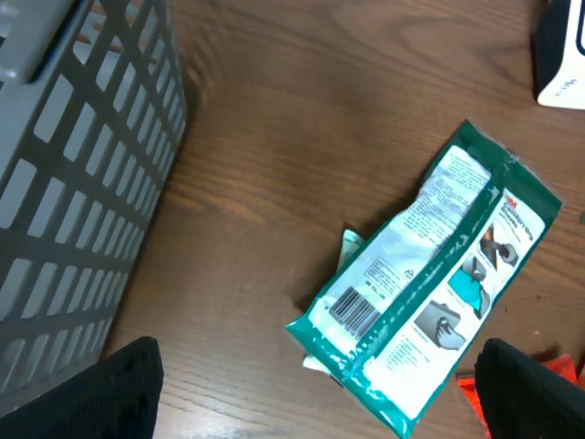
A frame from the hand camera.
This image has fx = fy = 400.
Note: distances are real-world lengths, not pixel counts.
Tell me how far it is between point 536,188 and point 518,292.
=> 11.0 cm.
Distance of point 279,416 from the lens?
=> 35.9 cm.
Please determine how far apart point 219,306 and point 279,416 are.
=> 11.3 cm.
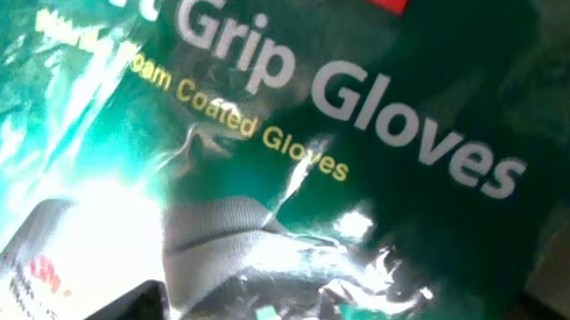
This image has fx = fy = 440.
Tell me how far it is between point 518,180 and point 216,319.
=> 7.1 cm.
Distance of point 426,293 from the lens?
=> 8.8 cm.
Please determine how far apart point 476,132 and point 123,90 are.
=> 7.0 cm.
